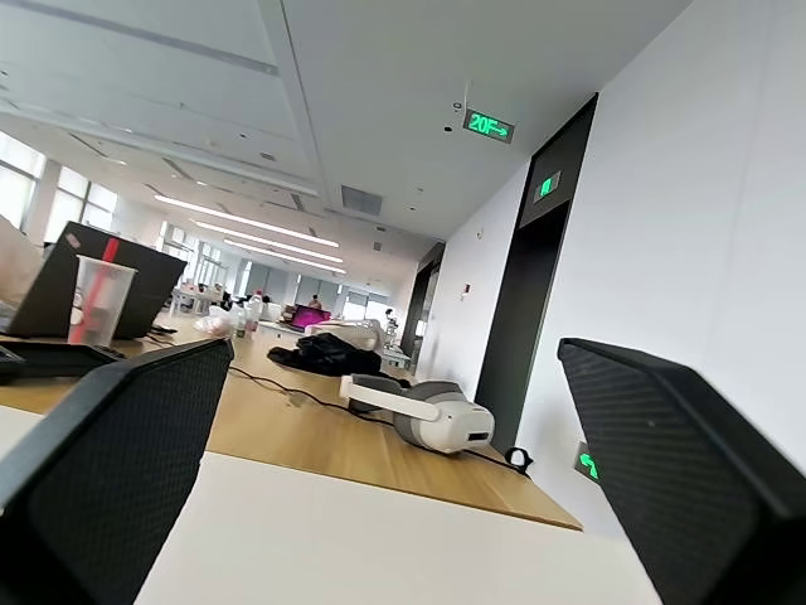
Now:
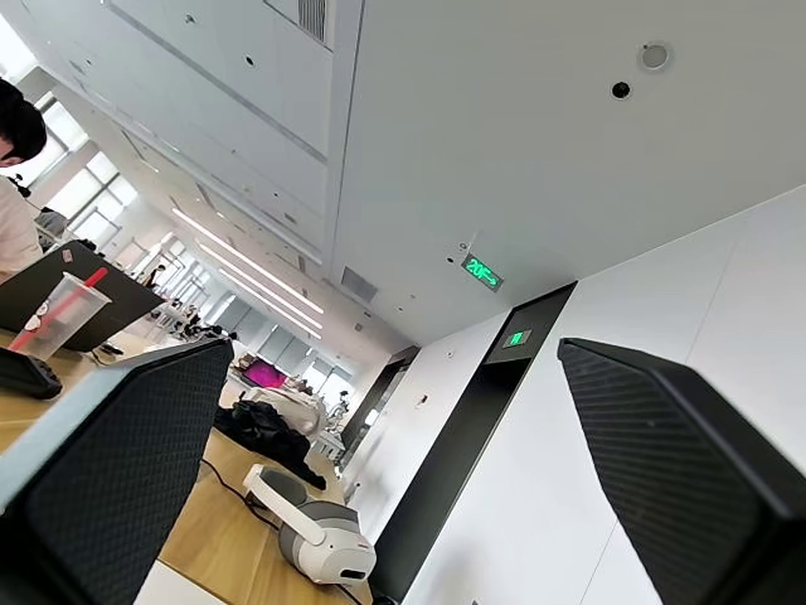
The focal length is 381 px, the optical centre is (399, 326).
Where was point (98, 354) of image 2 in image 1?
[155, 337]
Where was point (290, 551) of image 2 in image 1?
[411, 434]
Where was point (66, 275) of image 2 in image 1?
[81, 257]
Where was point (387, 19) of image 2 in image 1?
out of view
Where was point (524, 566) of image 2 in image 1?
hidden
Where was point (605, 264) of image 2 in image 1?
[625, 59]
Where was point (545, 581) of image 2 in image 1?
hidden
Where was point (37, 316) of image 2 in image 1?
[76, 309]
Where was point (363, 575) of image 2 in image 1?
[486, 435]
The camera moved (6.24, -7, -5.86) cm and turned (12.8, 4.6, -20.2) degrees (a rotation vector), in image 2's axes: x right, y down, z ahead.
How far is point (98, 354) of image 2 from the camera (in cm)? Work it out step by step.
Match in image 1: (155, 337)
Lens distortion: small
Without the rotation = (155, 337) rotated by (-12.8, -4.6, 20.2) degrees = (105, 328)
Disparity in y = 328 − 354 = -26 px
Pixels from centre = 328 − 326 = 2 px
Depth = (focal length × move down − pixels from centre × move ahead) ÷ disparity = (381 × (-7) − 2 × (-5.86)) ÷ (-26) = (-2667 − (-11.72)) ÷ (-26) = -2655.28 ÷ (-26) = 102.1 cm
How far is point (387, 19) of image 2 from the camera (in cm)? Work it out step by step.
Match in image 1: out of view, so can't triangulate
Depth by eye ≈ 170.2 cm
